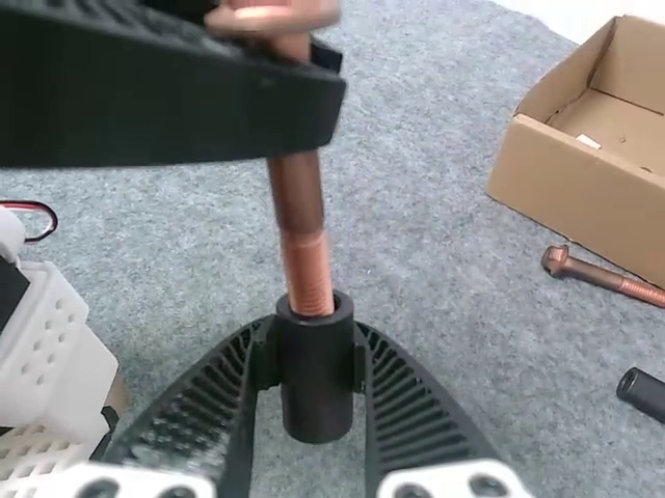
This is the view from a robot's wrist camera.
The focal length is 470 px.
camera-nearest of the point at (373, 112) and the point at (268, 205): The point at (268, 205)
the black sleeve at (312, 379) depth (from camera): 0.117 meters
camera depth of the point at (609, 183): 0.270 meters
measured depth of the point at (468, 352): 0.264 meters
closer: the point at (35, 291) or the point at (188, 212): The point at (35, 291)
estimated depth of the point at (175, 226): 0.312 meters
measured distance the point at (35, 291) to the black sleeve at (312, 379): 0.108 meters
